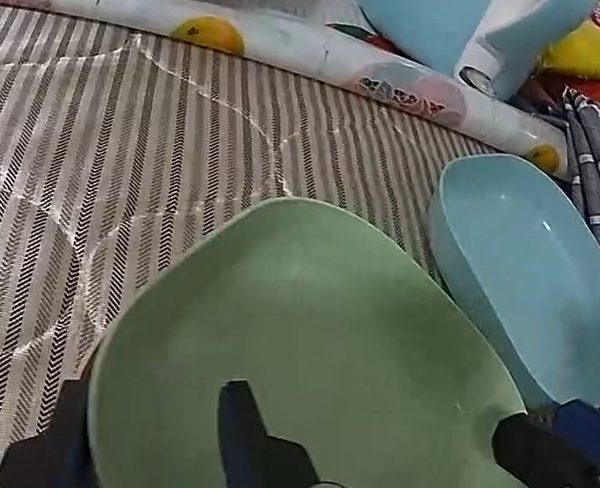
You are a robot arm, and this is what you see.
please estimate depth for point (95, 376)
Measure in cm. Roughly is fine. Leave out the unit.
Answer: 11
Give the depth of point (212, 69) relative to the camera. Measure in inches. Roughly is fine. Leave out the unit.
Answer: 11
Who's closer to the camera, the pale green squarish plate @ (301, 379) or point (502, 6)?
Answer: pale green squarish plate @ (301, 379)
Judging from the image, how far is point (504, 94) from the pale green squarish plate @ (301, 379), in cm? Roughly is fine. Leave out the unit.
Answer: 30
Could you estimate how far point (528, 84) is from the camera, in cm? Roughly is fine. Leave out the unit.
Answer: 42
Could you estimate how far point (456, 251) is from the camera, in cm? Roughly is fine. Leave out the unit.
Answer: 23
